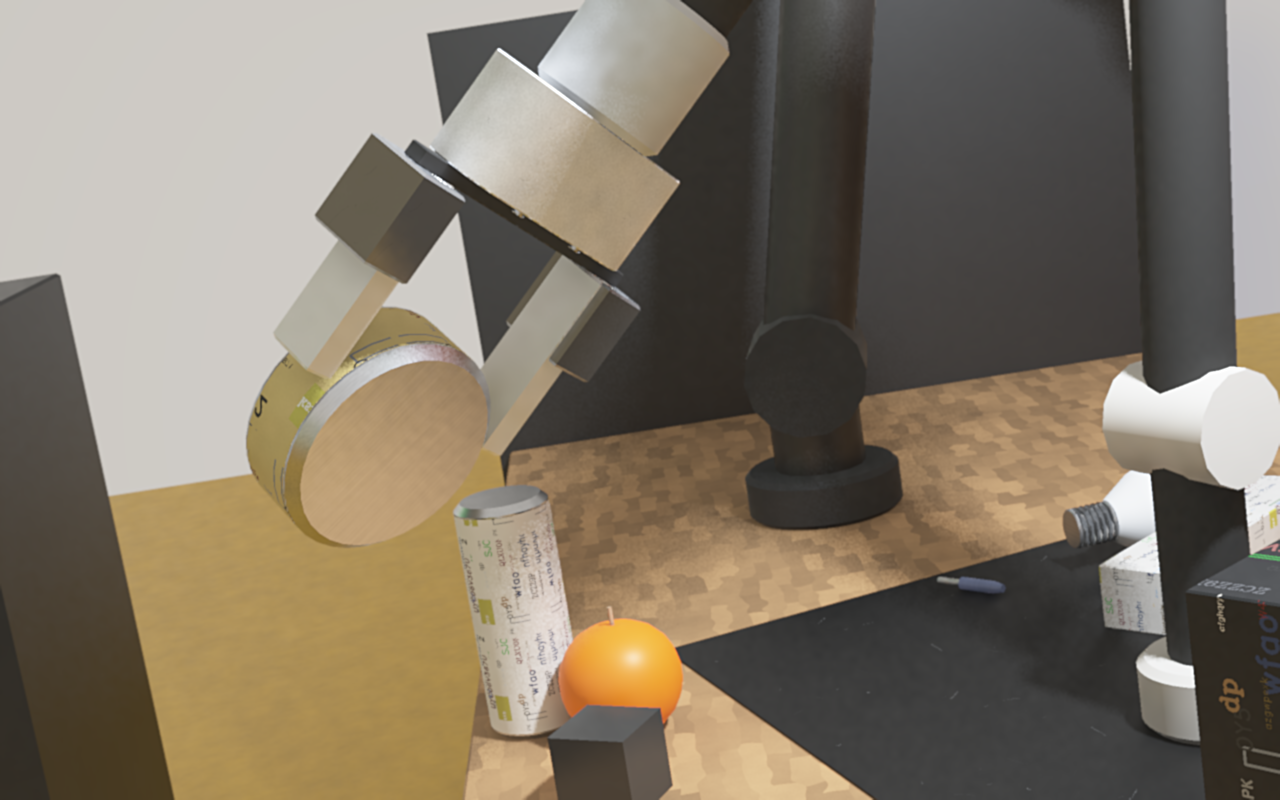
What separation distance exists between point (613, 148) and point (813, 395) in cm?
70.9

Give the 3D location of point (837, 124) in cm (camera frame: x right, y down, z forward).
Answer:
(13.7, -19.2, 131.2)

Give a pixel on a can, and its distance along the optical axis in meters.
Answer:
(516, 606), 1.026 meters

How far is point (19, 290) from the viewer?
2221 mm

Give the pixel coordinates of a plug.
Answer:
(974, 584)

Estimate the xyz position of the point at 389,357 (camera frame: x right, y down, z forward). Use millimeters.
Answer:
(-85, -14, 640)

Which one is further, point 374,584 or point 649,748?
point 374,584

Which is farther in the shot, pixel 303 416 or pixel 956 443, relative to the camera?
pixel 956 443

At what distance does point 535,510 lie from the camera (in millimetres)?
1024

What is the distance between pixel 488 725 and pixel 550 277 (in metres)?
0.440

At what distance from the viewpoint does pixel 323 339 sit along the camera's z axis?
623 mm

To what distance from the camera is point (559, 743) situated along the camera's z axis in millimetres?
927

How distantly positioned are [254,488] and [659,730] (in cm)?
451.6

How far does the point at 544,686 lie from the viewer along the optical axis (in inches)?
40.82

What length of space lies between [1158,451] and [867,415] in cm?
79.6

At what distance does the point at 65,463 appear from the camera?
226.9 centimetres

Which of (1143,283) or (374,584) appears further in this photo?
(374,584)

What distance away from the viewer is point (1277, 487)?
115.7cm

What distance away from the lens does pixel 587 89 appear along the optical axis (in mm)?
635
